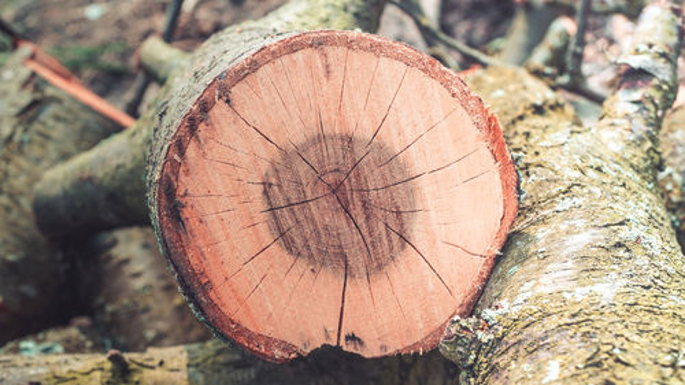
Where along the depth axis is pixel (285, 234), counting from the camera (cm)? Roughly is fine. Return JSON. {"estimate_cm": 49}
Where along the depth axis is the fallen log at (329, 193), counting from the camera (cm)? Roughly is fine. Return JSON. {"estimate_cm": 49}
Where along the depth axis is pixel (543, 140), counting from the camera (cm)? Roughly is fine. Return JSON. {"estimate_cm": 59}
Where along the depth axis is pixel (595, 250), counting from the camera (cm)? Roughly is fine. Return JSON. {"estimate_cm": 50}
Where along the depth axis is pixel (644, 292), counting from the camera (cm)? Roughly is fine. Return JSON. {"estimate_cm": 47}
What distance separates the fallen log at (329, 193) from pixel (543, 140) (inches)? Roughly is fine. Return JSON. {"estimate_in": 7}
